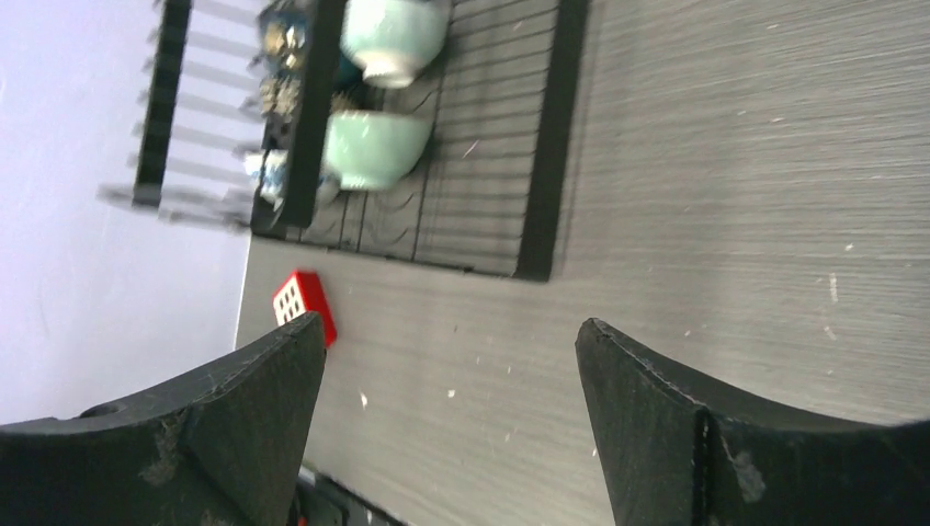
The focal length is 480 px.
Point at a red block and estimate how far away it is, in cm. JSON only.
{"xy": [298, 296], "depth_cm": 57.4}
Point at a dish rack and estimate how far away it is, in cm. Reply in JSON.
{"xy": [466, 218], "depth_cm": 45.6}
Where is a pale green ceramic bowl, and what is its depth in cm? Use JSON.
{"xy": [376, 139], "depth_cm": 41.6}
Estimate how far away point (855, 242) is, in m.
0.27
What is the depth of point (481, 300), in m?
0.44
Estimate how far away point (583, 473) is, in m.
0.36
